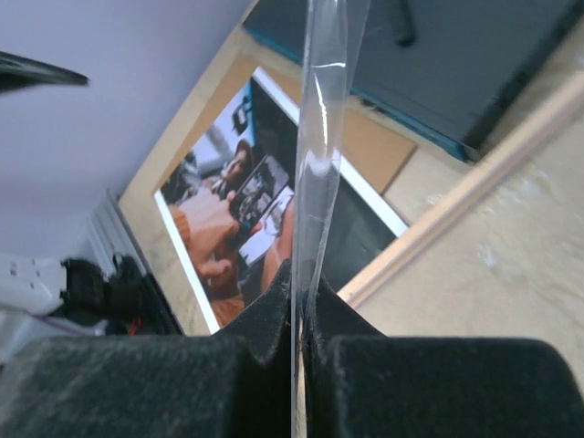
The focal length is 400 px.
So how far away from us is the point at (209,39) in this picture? 31 inches
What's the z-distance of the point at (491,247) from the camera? 15 inches
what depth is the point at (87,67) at 28 inches
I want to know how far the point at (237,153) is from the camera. 25 inches
